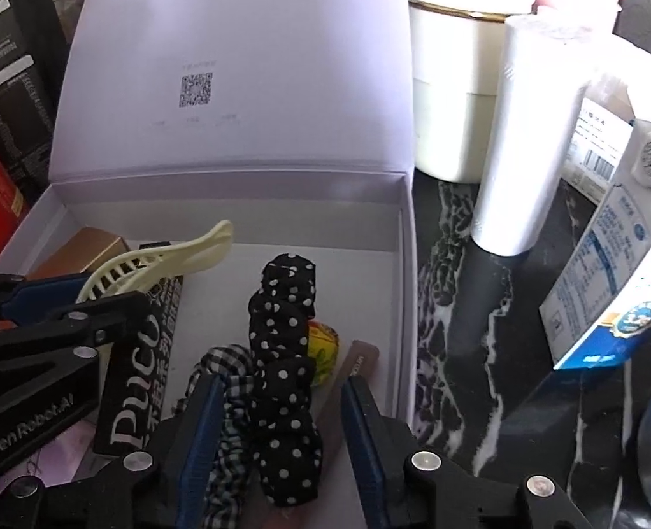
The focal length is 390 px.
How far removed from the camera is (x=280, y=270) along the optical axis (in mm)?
155

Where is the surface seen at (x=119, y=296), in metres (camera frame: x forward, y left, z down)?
(0.145, 0.084, 0.013)

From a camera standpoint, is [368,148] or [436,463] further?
[368,148]

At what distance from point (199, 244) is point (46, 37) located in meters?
0.197

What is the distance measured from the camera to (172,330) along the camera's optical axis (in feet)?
0.627

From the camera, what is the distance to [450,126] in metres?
0.215

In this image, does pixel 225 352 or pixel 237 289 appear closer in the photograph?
pixel 225 352

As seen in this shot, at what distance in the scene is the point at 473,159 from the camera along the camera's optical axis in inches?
8.99

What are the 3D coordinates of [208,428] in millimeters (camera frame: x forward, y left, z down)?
(93, 30, 43)

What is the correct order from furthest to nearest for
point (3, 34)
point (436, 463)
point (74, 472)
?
point (3, 34)
point (74, 472)
point (436, 463)

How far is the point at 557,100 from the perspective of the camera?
14.0 cm

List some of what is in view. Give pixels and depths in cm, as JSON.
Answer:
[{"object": "black polka-dot fabric scrunchie", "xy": [284, 358], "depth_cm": 13.6}, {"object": "pink flat bar", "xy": [293, 515], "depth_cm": 12.5}]

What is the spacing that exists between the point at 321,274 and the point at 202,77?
0.126 metres

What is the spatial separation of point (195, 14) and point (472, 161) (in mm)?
189

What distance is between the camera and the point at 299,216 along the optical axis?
0.677 feet

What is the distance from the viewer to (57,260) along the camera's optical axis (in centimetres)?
18.1

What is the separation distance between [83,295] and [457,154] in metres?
0.221

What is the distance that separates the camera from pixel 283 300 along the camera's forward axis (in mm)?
147
